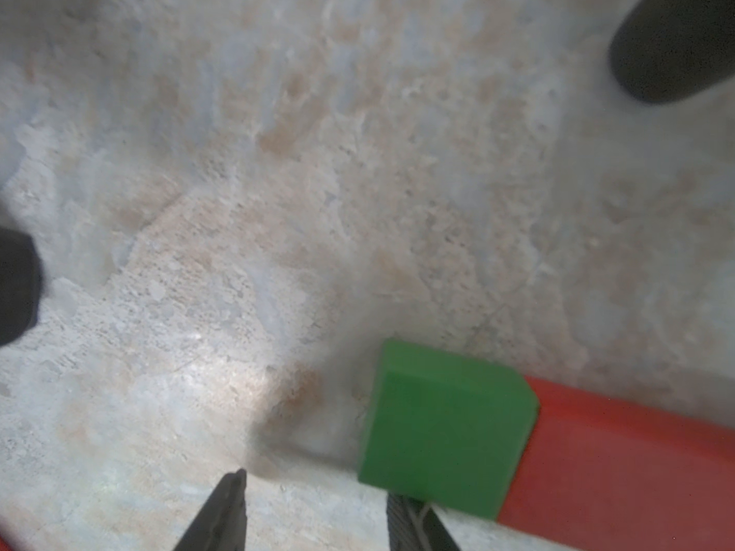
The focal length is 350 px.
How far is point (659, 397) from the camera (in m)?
0.080
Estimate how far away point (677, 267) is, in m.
0.073
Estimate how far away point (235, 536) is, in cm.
8.2
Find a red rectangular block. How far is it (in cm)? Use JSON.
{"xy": [665, 476], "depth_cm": 6.8}
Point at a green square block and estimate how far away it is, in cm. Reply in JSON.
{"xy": [444, 427], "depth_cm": 7.3}
